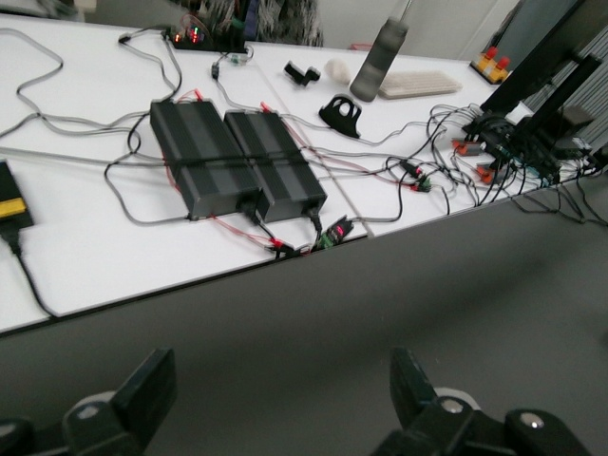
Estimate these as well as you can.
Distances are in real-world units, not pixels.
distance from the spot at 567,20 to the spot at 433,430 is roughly 103 cm
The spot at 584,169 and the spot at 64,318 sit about 157 cm from each other.
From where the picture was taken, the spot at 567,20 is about 81 cm away.
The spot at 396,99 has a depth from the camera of 115 cm.
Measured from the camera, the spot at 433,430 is 9 cm away.
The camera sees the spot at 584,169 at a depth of 129 cm.
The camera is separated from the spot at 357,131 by 96 cm.
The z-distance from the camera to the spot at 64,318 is 46 cm.
